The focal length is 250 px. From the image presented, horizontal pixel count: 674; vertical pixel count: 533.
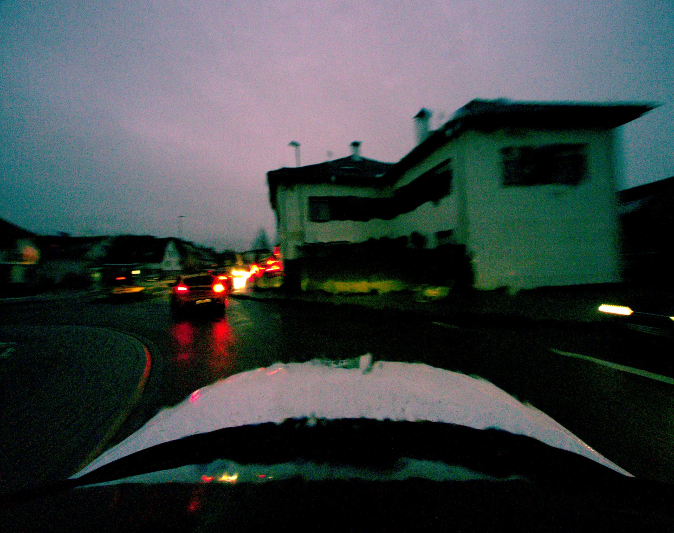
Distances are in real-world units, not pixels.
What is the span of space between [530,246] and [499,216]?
1.91m

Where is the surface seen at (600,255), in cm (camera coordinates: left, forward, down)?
(-1167, 1137, -42)

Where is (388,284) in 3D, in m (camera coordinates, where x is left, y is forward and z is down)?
(-2.21, 11.87, 0.90)

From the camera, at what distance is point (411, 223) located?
15.6m

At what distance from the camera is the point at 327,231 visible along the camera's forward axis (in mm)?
17775

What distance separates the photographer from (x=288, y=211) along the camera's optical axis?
56.1 feet

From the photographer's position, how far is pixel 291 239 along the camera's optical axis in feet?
48.2

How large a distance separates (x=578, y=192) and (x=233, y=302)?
51.2 ft

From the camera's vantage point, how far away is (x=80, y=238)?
134 ft

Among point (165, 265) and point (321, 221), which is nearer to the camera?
point (321, 221)

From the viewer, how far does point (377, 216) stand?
18740 millimetres

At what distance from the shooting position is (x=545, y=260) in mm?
11253

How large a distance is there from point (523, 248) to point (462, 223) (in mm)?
2883

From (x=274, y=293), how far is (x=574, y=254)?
570 inches

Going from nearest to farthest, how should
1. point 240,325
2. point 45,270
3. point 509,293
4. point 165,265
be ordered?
point 240,325 → point 509,293 → point 45,270 → point 165,265

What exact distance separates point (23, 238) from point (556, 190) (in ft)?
162

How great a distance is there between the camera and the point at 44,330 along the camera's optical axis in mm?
6927

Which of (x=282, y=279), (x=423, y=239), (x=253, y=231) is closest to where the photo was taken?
(x=423, y=239)

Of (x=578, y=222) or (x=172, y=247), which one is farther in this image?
(x=172, y=247)

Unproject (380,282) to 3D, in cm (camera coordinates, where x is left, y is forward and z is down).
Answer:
(-183, 1196, 83)

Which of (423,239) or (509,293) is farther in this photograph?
(423,239)

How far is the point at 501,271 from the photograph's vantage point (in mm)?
11186

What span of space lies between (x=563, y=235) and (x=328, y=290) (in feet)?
36.2
